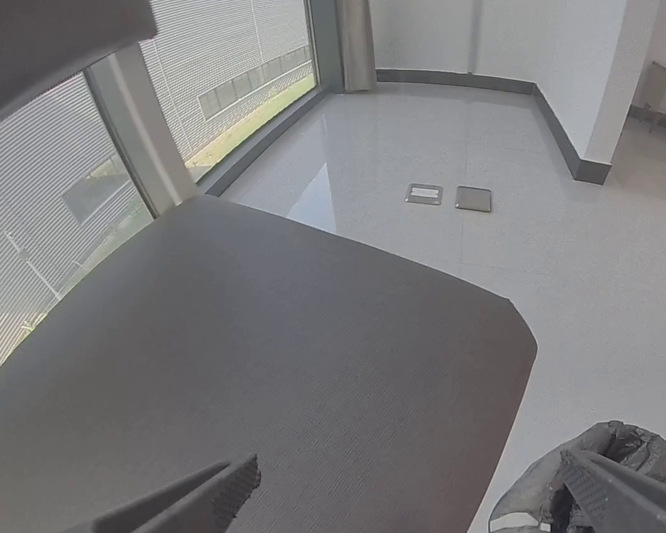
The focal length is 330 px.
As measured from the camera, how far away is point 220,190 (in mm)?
1230

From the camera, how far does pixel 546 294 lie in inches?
27.32

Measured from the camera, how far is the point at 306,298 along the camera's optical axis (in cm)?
21.7

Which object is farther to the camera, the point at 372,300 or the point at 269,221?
the point at 269,221

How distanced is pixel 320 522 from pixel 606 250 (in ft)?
3.479

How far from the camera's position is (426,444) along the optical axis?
137mm

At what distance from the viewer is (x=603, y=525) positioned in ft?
0.155

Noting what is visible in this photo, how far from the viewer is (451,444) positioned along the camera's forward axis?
0.445 feet

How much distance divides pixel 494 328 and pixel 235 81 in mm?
1509

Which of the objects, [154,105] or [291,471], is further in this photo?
[154,105]

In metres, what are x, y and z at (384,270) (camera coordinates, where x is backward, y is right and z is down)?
(-0.225, 0.036, 0.003)

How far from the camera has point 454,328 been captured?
0.591 ft

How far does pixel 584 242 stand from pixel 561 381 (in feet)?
1.672

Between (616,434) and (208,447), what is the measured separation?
419 millimetres

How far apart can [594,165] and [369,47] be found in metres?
1.479

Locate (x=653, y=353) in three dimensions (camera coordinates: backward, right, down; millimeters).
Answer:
(-513, 745, 193)

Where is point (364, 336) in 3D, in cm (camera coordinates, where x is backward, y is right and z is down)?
(-18.7, 1.8, 4.1)

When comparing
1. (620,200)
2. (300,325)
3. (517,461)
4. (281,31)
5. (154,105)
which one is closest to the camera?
(300,325)

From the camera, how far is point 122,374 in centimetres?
19.8

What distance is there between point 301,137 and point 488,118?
0.972m

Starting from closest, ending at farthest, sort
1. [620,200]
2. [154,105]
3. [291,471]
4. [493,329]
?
1. [291,471]
2. [493,329]
3. [154,105]
4. [620,200]

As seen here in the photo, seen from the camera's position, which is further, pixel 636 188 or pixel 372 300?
pixel 636 188

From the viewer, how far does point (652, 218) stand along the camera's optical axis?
32.93 inches
